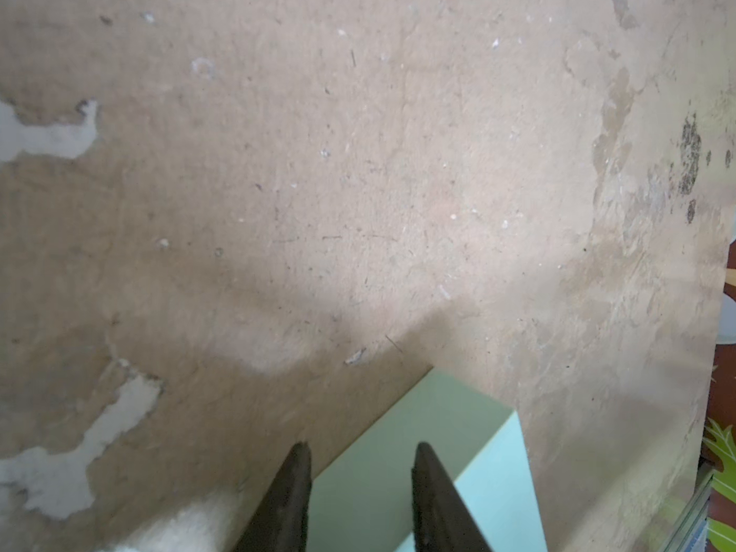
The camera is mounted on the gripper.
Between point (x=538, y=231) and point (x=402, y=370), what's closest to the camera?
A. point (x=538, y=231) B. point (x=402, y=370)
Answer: B
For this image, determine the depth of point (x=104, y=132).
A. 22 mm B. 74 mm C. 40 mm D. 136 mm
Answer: B
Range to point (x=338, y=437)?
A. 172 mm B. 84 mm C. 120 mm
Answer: C
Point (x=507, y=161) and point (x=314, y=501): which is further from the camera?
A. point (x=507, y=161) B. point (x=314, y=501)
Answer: A
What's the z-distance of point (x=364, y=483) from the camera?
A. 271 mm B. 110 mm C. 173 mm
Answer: B
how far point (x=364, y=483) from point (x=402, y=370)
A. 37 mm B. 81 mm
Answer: A
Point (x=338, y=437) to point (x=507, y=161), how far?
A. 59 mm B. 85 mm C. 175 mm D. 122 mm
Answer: D
